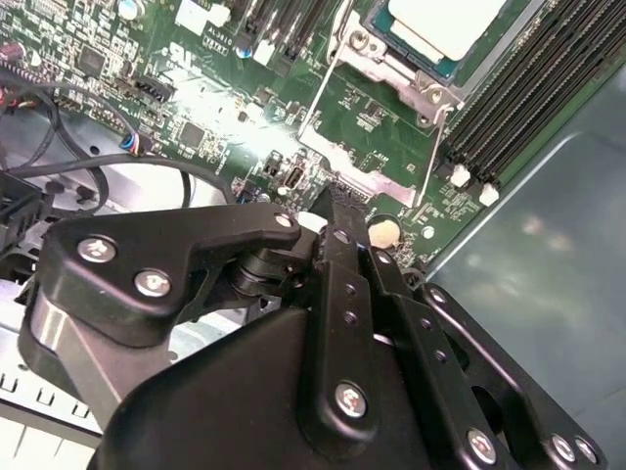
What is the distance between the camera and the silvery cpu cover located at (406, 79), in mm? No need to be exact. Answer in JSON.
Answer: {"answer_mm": 187}
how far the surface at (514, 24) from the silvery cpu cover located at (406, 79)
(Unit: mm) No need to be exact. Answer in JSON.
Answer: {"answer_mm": 53}
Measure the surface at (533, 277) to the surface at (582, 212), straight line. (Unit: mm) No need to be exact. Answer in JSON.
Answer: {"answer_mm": 51}
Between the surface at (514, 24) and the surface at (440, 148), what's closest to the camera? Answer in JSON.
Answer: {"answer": "surface at (514, 24)"}
